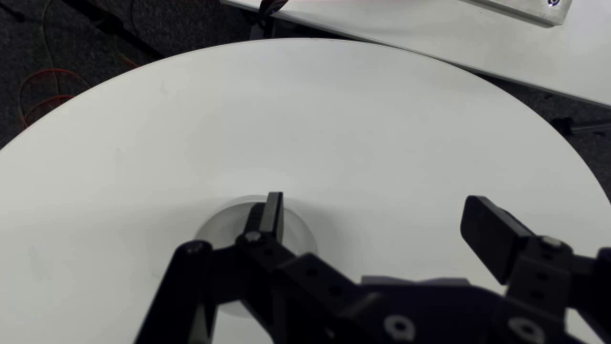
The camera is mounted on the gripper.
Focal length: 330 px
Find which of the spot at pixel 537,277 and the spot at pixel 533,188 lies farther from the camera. the spot at pixel 533,188
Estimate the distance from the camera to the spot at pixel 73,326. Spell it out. forty-six centimetres
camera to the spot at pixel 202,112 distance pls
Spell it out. forty centimetres
